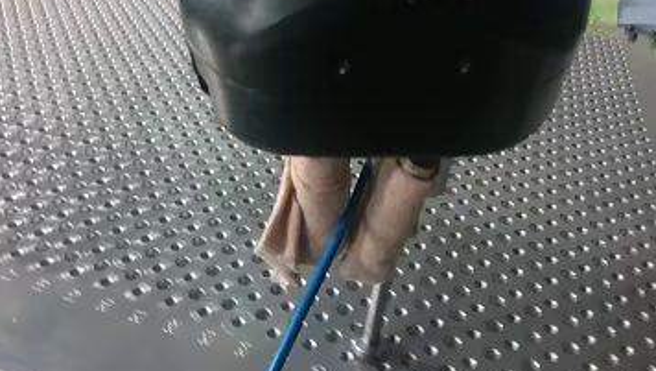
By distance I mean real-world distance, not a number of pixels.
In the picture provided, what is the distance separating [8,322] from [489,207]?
304mm

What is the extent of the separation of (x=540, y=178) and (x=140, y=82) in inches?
13.88

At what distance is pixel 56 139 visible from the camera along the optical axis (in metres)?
0.423

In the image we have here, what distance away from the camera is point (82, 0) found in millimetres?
669

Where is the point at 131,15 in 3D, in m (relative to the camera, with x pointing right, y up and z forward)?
(-0.223, 0.192, 0.645)

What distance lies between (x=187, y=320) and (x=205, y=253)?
0.054m

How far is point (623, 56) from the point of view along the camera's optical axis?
658mm

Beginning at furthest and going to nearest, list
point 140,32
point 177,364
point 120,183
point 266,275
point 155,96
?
1. point 140,32
2. point 155,96
3. point 120,183
4. point 266,275
5. point 177,364

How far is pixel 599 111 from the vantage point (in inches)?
21.03

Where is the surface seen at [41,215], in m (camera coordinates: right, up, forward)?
(-0.180, -0.019, 0.351)

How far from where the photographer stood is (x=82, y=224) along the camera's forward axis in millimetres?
347

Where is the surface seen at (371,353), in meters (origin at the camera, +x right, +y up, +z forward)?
(0.022, -0.085, 0.280)

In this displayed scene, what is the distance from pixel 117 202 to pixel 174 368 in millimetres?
144

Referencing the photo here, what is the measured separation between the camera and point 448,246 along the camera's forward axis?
1.168 ft

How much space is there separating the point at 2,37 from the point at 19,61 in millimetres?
65

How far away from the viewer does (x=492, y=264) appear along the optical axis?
34.5 centimetres

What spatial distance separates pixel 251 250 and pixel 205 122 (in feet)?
0.530

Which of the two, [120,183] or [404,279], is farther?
[120,183]

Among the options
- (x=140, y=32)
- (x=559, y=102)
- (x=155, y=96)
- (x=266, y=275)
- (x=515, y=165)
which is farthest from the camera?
(x=140, y=32)

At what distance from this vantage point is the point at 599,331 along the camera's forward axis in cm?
31.1

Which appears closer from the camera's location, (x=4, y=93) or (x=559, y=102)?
(x=4, y=93)

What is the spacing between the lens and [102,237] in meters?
0.338
